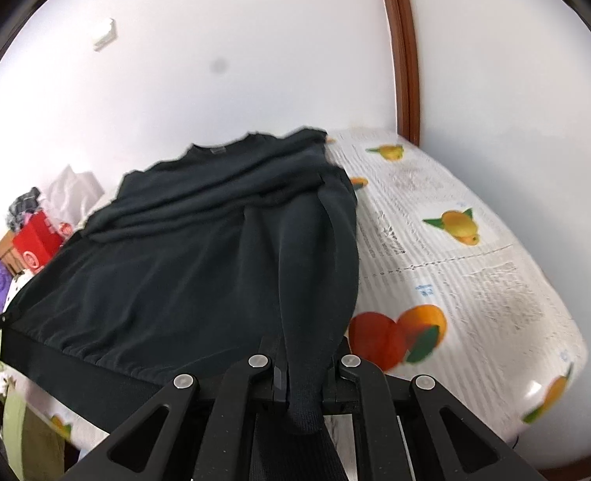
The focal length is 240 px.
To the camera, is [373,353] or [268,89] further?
[268,89]

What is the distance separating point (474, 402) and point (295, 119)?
685 millimetres

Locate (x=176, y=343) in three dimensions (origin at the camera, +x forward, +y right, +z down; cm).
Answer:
(14.4, -8.4, 7.1)

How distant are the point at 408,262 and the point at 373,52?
59.7 centimetres

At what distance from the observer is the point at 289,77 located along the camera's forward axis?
537mm

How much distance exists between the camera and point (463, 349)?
13.9 centimetres

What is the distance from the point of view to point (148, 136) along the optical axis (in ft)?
1.955

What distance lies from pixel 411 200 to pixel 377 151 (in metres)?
0.195

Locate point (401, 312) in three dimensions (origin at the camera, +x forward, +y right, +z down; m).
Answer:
(0.176, 0.085, 0.057)

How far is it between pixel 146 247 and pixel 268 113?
51.6 cm

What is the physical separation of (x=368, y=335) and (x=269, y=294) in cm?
8.0

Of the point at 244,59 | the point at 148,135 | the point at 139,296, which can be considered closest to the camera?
the point at 139,296

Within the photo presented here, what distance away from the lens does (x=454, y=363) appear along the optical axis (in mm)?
132

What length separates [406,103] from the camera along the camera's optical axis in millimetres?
534

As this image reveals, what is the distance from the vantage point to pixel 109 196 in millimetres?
532

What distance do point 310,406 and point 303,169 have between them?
10.42 inches

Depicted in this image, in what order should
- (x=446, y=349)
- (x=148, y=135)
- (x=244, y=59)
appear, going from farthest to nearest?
(x=148, y=135) → (x=244, y=59) → (x=446, y=349)

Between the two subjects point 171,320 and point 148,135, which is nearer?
point 171,320

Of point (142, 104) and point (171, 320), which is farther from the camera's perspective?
point (142, 104)

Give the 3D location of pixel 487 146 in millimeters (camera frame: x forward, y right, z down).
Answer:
(332, 364, -186)

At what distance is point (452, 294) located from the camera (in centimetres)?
17.8

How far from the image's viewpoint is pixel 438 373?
0.131 meters

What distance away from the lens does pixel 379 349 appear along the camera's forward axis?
155 millimetres
